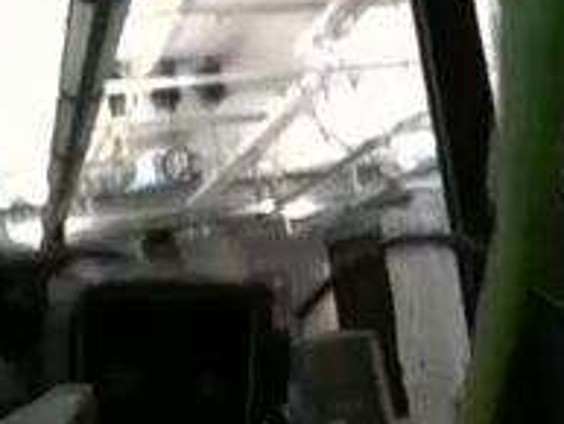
i need the depth for pixel x=378, y=144
Give it in m.
4.55
camera to pixel x=135, y=179 distance pls
Give it in m.
4.50
Estimate the distance between the camera and pixel x=317, y=203. Give it in m.
4.54
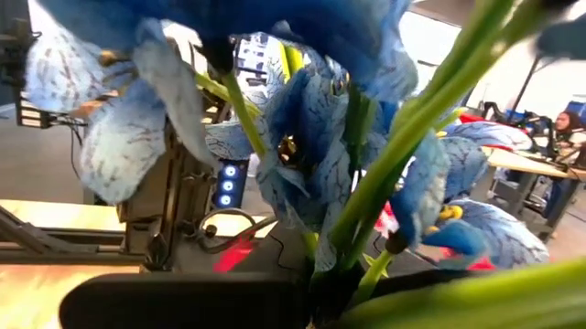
i need the depth for pixel x=516, y=301
Give it in m.
0.03
camera to pixel x=528, y=80 distance pls
Give it in m.
3.30
Estimate the distance between the camera and pixel x=199, y=207. Give it in m.
0.32
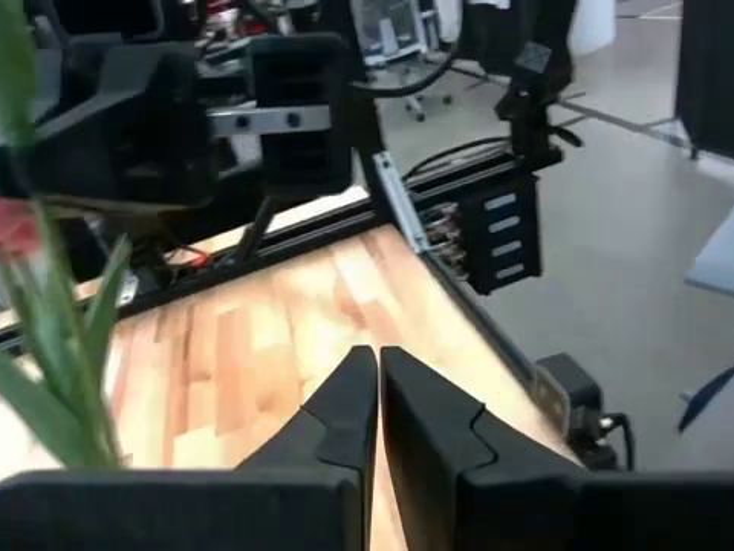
i need the depth for pixel x=659, y=78
Give it in m.
3.29
camera to pixel x=675, y=296 distance pls
Give it in m.
1.64
Estimate the distance between the camera and pixel x=639, y=198. Give it in m.
2.17
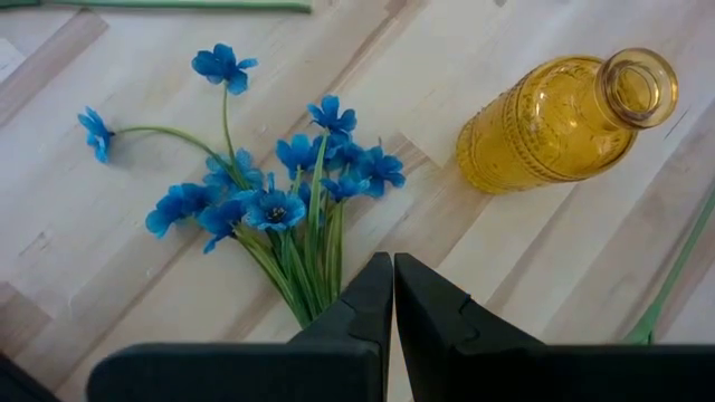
i need the depth for pixel x=135, y=87
Give it in m.
0.25
camera to pixel x=406, y=56 distance pls
Give it in m.
0.27
Estimate the distance between the camera and pixel x=487, y=221. Give it in m.
0.26
